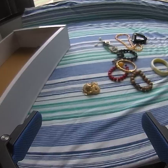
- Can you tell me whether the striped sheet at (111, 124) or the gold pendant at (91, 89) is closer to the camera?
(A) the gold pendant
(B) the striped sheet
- (B)
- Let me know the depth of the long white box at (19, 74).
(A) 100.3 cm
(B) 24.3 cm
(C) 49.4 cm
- (B)
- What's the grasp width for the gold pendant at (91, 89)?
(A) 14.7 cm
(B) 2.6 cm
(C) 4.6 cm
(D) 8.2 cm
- (C)
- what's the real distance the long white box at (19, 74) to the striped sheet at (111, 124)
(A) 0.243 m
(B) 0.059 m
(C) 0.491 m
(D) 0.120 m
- (A)
